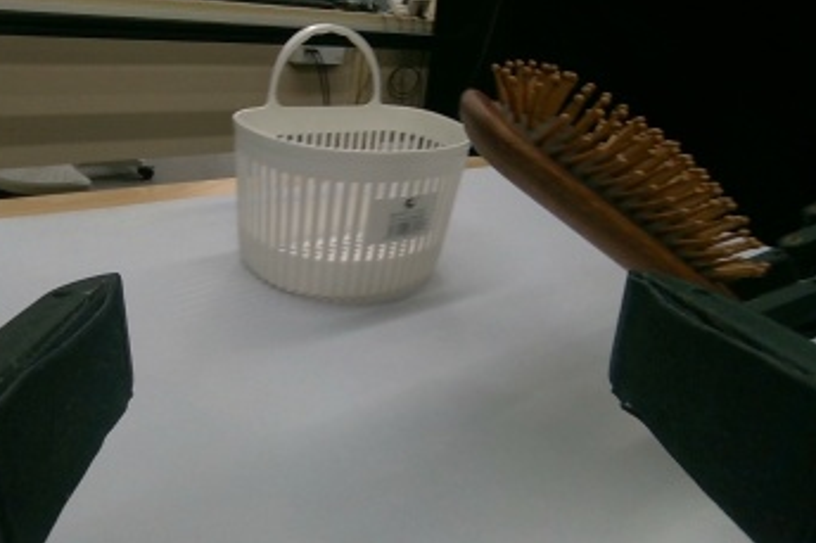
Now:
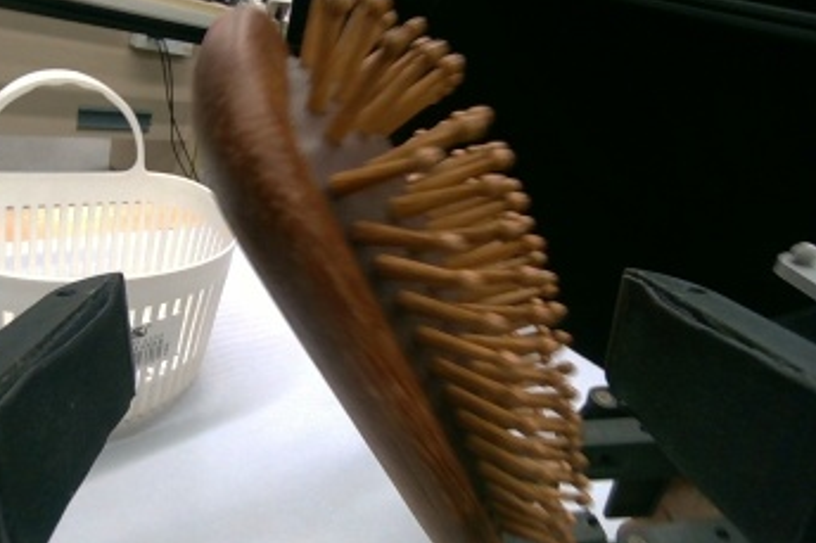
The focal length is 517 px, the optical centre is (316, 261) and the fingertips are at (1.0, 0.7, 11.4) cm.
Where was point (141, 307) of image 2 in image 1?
[412, 178]
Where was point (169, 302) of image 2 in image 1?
[429, 179]
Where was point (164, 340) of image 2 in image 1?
[424, 215]
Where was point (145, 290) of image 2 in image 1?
[416, 164]
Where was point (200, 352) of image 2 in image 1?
[442, 239]
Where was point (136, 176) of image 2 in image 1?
[374, 108]
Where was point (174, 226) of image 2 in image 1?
[404, 144]
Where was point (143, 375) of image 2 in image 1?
[407, 246]
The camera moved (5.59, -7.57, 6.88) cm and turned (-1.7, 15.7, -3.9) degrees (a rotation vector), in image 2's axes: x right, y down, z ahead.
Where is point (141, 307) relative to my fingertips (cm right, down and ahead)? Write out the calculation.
Match in image 1: (412, 178)
Lens distortion: small
With the camera's turn undone = (412, 178) rotated by (1.7, -15.7, 3.9) degrees = (275, 165)
Shift in y = 165 − 307 = -142 px
Pixels from centre = 165 − 261 = -96 px
Depth = (focal length × move down − pixels from centre × move ahead) ÷ shift = (517 × (-7.57) − (-96) × 6.88) ÷ (-142) = (-3913.69 − (-660.48)) ÷ (-142) = -3253.21 ÷ (-142) = 22.9 cm
Right of the camera = (x − centre x) × depth ÷ focal length = (141 − 316) × 22.9 ÷ 517 = -7.8 cm
Down from the camera = (y − centre y) × depth ÷ focal length = (307 − 261) × 22.9 ÷ 517 = 2.0 cm
From the fingertips = (right, down, depth) − fingertips = (-7.8, 2.0, 22.9) − (1.0, 0.7, 11.4) = (-8.8, 1.3, 11.5) cm
Between the fingers? no
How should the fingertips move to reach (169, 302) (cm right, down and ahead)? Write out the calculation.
Match in image 1: (429, 179)
Lens distortion: small
With the camera's turn undone = (429, 179) rotated by (1.7, -15.7, 3.9) degrees = (292, 168)
Shift in y = 168 − 302 = -134 px
Pixels from centre = 168 − 261 = -93 px
Depth = (focal length × move down − pixels from centre × move ahead) ÷ shift = (517 × (-7.57) − (-93) × 6.88) ÷ (-134) = (-3913.69 − (-639.84)) ÷ (-134) = -3273.85 ÷ (-134) = 24.4 cm
Right of the camera = (x − centre x) × depth ÷ focal length = (169 − 316) × 24.4 ÷ 517 = -6.9 cm
Down from the camera = (y − centre y) × depth ÷ focal length = (302 − 261) × 24.4 ÷ 517 = 1.9 cm
From the fingertips = (right, down, depth) − fingertips = (-6.9, 1.9, 24.4) − (1.0, 0.7, 11.4) = (-7.9, 1.2, 13.0) cm
Between the fingers? no
